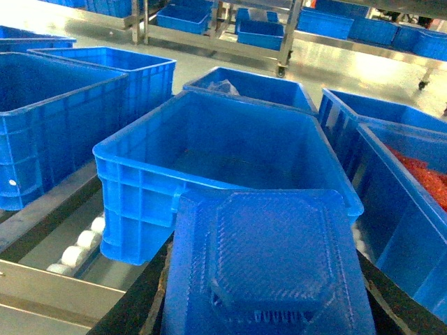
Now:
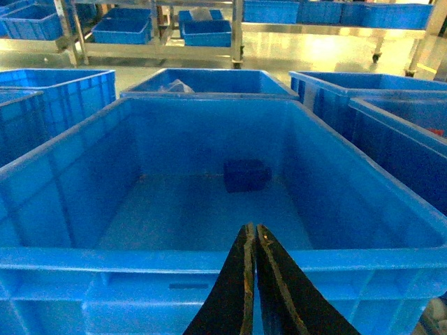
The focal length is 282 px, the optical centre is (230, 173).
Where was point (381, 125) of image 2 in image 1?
[370, 148]
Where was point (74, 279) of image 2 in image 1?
[169, 184]
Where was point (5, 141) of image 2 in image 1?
[102, 106]
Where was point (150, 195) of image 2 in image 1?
[191, 165]
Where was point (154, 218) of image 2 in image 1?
hidden
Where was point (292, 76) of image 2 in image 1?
[324, 93]
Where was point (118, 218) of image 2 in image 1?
hidden
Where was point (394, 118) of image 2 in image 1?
[378, 145]
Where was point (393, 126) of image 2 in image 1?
[375, 150]
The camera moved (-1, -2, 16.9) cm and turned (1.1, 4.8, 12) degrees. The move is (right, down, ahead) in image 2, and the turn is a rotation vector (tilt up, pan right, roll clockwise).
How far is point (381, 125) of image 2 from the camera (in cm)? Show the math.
Match in image 1: (370, 148)
Lens distortion: small
Without the rotation = (370, 148) rotated by (-1.1, -4.8, -12) degrees = (334, 129)
Parallax in x = 334 − 381 = -47 px
Pixels from centre = 334 − 230 = 104 px
Depth = (focal length × move right − pixels from centre × move ahead) ÷ parallax = (282 × (-1) − 104 × 16.9) ÷ (-47) = (-282 − 1757.6) ÷ (-47) = -2039.6 ÷ (-47) = 43.4 cm
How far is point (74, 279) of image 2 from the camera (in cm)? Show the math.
Match in image 1: (169, 184)
Lens distortion: small
Without the rotation = (169, 184) rotated by (-1.1, -4.8, -12) degrees = (148, 205)
Parallax in x = 148 − 74 = 74 px
Pixels from centre = 148 − 230 = -82 px
Depth = (focal length × move right − pixels from centre × move ahead) ÷ parallax = (282 × (-1) − (-82) × 16.9) ÷ 74 = (-282 − (-1385.8)) ÷ 74 = 1103.8 ÷ 74 = 14.9 cm
